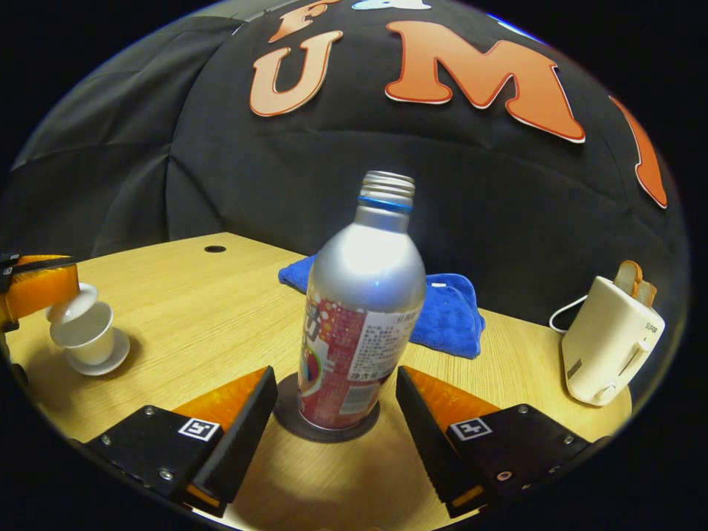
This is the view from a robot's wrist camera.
Is the dark round coaster near (288, 412) out past 10 centimeters from the camera?
A: Yes
B: No

A

Now determine: the blue towel near (450, 317) or the point at (285, 410), which is farther from the camera?
A: the point at (285, 410)
B: the blue towel near (450, 317)

B

Need to know if the point at (530, 223) is further from the camera than the point at (344, 113).
A: Yes
B: No

B

